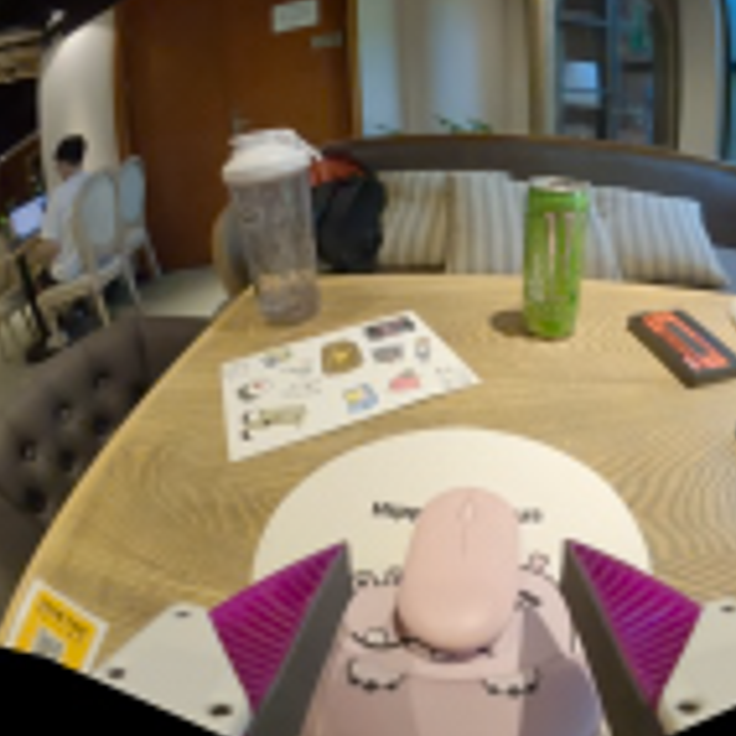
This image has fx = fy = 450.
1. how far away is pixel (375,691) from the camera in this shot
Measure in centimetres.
About 16.4 cm from the camera.
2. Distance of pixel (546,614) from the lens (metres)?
Close to 0.191 m.
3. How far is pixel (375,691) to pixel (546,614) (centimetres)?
Looks like 9.4 cm.
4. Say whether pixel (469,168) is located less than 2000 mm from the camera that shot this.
yes
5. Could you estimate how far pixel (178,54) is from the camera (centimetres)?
Looks like 235.2 cm.
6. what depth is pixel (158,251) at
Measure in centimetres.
That's 311.7 cm.
